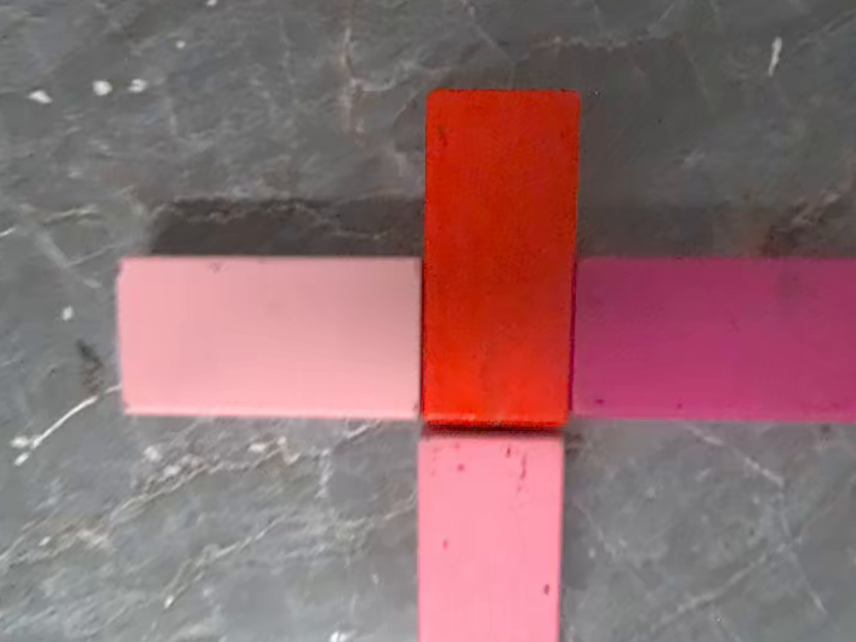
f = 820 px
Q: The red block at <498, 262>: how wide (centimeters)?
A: 2.9 cm
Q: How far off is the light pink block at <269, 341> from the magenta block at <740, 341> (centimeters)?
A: 9.1 cm
